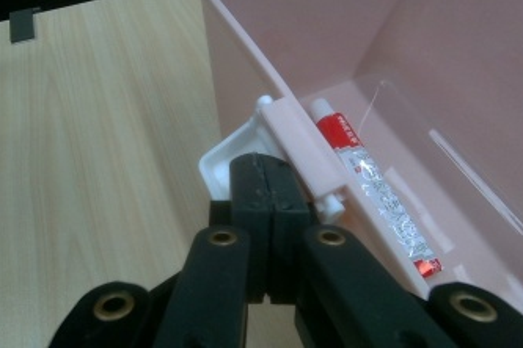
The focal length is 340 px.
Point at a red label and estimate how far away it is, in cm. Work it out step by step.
Position in the image: (335, 129)
Edges: (327, 116), (348, 146)
Span in pixels = sqrt((348 - 327)^2 + (146 - 116)^2) = 37 px
Physical span: about 2.4 cm
Depth = focal length * physical span / span in pixels = 340 * 2.4 / 37 = 22.1 cm
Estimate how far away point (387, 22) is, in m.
0.242
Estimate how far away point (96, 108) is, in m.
0.261
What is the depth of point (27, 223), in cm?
21.4
